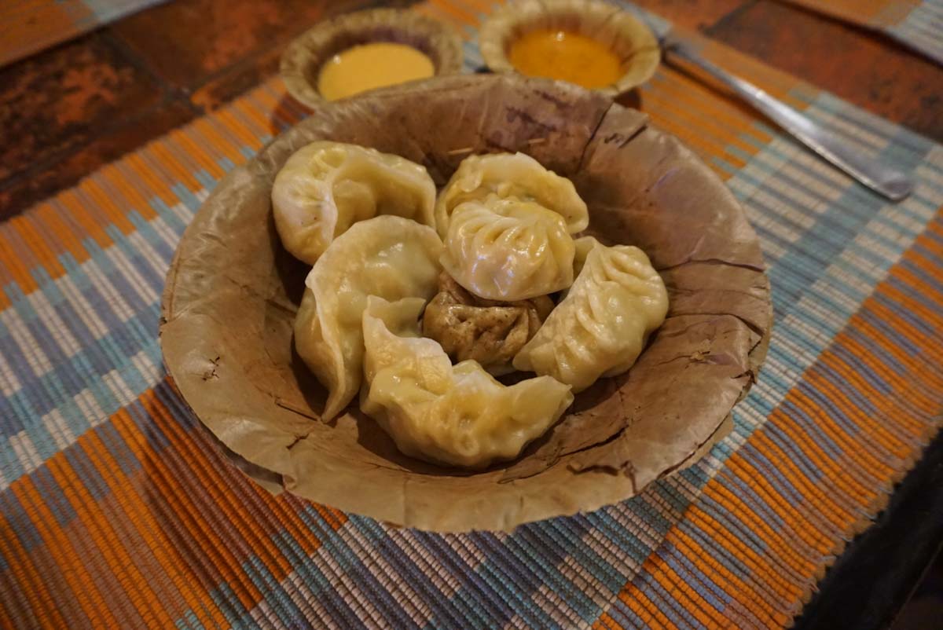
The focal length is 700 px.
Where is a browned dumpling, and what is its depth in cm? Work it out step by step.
Location: (482, 324)
Edge pixels: (423, 317), (536, 332)
Span in the image = √((536 - 423)² + (332 - 317)²) = 114 px
Physical span ≈ 3.7 cm
Depth = focal length × physical span / span in the image = 700 × 3.7 / 114 = 22.7 cm
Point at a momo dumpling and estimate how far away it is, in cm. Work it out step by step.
Location: (447, 395)
Edge pixels: (364, 346), (532, 438)
Span in the image = √((532 - 364)² + (438 - 346)²) = 192 px
Physical span ≈ 5.7 cm
Depth = focal length × physical span / span in the image = 700 × 5.7 / 192 = 20.8 cm
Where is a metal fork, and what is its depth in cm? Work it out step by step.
Location: (801, 126)
Edge pixels: (662, 38), (907, 194)
Span in the image = √((907 - 662)² + (194 - 38)²) = 290 px
Physical span ≈ 13.2 cm
Depth = focal length × physical span / span in the image = 700 × 13.2 / 290 = 31.9 cm
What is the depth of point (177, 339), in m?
0.202
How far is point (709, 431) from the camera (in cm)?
18.9
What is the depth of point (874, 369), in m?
0.252
